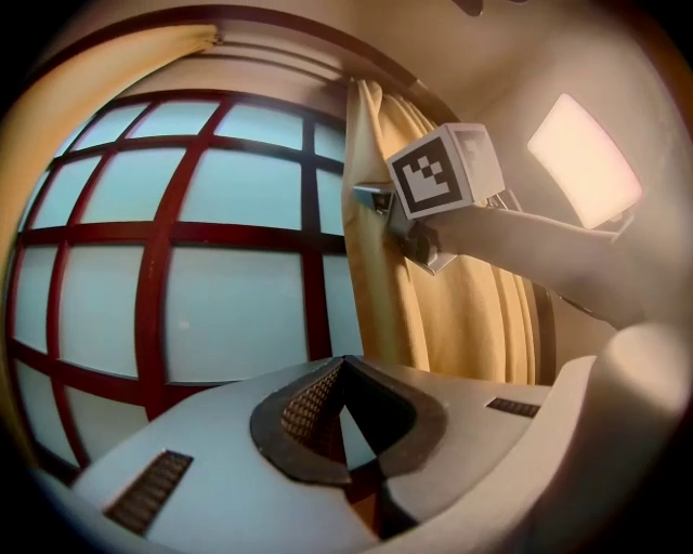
(1) So how far away from us is the spot at (197, 332) in this picture? Answer in a sentence.
Solution: From where the picture was taken, the spot at (197, 332) is about 19.3 centimeters away.
(2) Kindly provide the distance between the spot at (276, 285) and the spot at (227, 196). Answer in a sentence.
Solution: The spot at (276, 285) and the spot at (227, 196) are 20.1 centimeters apart.
(3) Next: the spot at (299, 236) or the spot at (226, 243), which is closer to the camera? Answer in a sentence.
Solution: Checking the spot at (299, 236) against the spot at (226, 243), the one with less depth is the spot at (226, 243).
(4) How far does the spot at (276, 285) lie from the point of view of this shot? Answer in a sentence.
Solution: The range from the camera to the spot at (276, 285) is 27.2 centimeters.
(5) The spot at (227, 196) — depth? Answer in a sentence.
Solution: The scene depth at the spot at (227, 196) is 26.1 centimeters.
(6) Estimate the real-world distance between the spot at (250, 332) and the spot at (197, 332). Answer in a sentence.
Solution: The distance from the spot at (250, 332) to the spot at (197, 332) is 8.5 centimeters.
(7) If I drew a straight line from the spot at (309, 352) to the spot at (226, 243), how long would it be? Answer in a sentence.
Solution: The 3D distance between the spot at (309, 352) and the spot at (226, 243) comes to 23.6 centimeters.
